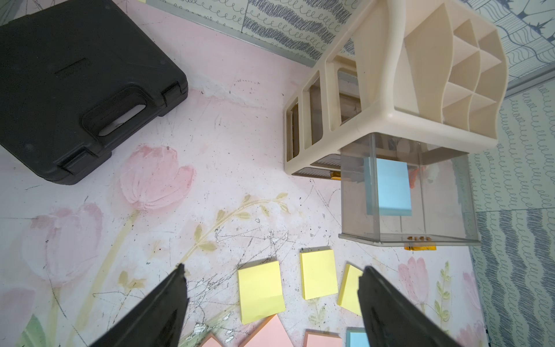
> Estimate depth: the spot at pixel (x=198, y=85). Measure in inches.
15.6 inches
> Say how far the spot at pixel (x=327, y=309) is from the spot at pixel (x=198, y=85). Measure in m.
0.494 meters
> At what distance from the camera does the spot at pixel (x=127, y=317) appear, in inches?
2.6 inches
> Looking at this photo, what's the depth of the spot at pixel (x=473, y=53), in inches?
9.5 inches
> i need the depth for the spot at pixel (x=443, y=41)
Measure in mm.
230 millimeters
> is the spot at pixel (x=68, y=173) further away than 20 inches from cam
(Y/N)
N
